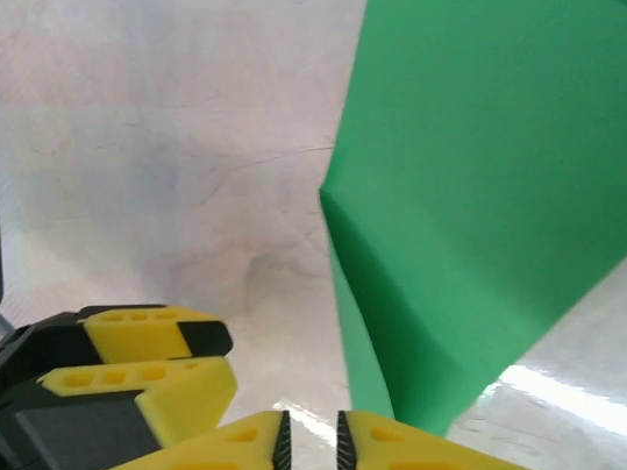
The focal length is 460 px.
- the folded green paper at (498, 190) in-plane gripper correction: Right: 2.2 in, then up: 1.2 in
